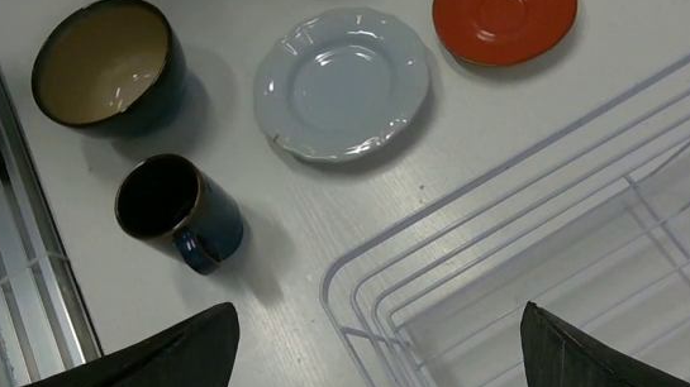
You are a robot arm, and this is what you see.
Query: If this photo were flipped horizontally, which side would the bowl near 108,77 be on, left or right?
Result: Right.
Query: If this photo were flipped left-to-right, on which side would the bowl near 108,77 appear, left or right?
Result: Right.
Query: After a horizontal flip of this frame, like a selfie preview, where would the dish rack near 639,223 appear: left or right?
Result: Left.
